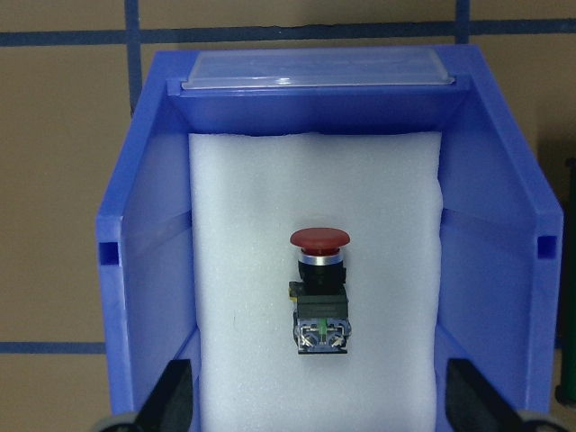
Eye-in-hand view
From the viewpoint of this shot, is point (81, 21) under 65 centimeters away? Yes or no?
yes
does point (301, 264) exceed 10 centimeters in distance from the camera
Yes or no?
yes
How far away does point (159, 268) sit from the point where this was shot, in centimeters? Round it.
That's 23 centimeters.
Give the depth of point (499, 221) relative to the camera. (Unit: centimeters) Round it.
That's 21 centimeters.
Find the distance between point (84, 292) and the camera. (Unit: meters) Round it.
Approximately 0.33 meters.
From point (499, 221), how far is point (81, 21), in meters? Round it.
About 0.31 meters.
